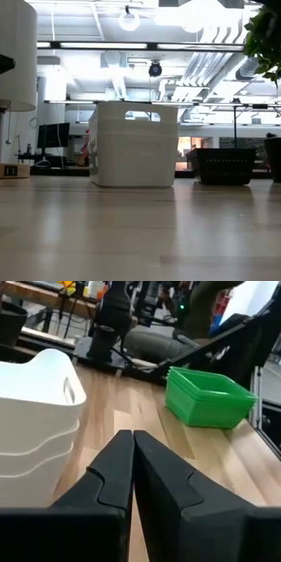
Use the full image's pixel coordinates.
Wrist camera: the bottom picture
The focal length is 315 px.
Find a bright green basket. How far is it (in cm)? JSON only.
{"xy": [208, 396], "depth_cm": 56.6}
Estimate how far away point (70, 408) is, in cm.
25.0
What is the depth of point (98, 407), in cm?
55.6
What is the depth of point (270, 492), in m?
0.455
